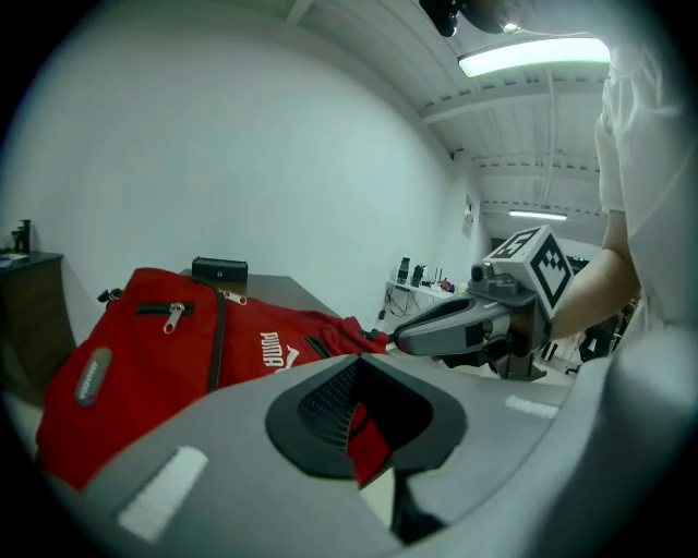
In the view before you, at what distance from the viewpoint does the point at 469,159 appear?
2.006 meters

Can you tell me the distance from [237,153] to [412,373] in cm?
114.7

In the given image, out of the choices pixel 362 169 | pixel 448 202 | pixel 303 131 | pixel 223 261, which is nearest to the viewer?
pixel 223 261

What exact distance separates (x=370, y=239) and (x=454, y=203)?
1.717m

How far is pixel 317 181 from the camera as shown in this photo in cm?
97.7

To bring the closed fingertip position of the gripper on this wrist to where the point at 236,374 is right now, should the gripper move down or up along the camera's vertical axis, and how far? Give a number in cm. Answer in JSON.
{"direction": "down", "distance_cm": 4.6}

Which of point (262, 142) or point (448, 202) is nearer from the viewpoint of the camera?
point (262, 142)

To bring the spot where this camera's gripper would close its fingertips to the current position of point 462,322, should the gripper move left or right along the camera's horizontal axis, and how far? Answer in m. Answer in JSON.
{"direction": "right", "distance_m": 0.085}

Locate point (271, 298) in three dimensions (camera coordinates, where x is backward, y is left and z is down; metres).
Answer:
(-0.587, 0.309, 0.078)

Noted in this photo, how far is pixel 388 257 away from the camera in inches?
61.20

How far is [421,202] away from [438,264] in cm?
96.5

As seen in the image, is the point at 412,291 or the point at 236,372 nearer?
the point at 236,372

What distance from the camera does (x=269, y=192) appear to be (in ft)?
2.720

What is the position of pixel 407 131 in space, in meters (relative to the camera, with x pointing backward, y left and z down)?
(-1.338, -0.575, -1.534)

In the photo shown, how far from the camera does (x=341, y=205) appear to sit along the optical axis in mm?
1126

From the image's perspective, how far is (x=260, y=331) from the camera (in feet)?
0.647

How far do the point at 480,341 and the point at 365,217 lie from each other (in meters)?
1.283

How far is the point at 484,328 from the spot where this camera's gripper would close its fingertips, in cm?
10.5

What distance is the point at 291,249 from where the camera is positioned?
38.93 inches

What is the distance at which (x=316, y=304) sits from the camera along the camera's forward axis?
2.080ft

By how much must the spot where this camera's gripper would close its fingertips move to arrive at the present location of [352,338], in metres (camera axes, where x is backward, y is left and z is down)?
(-0.241, 0.007, 0.081)

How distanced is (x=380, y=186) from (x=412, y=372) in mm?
1485

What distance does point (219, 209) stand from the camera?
69.7cm

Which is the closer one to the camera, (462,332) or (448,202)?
(462,332)

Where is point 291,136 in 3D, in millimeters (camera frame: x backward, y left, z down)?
(-800, 374, -872)

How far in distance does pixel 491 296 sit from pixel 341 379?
0.514ft

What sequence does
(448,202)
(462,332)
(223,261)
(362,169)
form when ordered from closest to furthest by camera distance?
1. (462,332)
2. (223,261)
3. (362,169)
4. (448,202)
